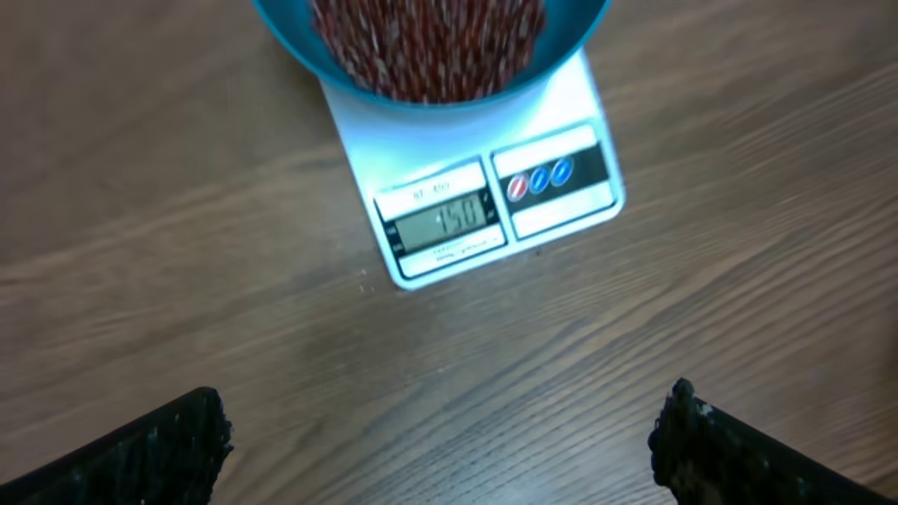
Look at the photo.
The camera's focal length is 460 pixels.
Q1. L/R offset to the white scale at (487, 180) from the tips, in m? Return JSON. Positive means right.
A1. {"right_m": 0.022}

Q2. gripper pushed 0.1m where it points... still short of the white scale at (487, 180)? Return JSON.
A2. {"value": true}

